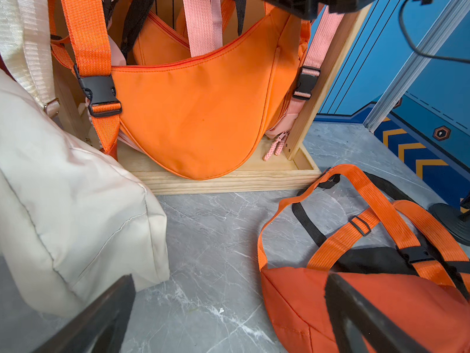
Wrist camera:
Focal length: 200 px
Query: Would moving the gripper 0.2 meters in its pointing direction leave it still before the pink strap located at x=203, y=11?
Result: yep
Query: How should the jaws travel relative to themselves to get to the orange crescent bag located at x=195, y=109?
Result: left 0.051 meters, then up 0.037 meters, then forward 0.226 meters
Query: Tell me whether the pink strap located at x=203, y=11 sits left of the fingers.
Result: yep
Query: Does pointing the jaws straight at the pink strap located at x=203, y=11 require an upward or a downward shift in the gripper camera image?
Result: up
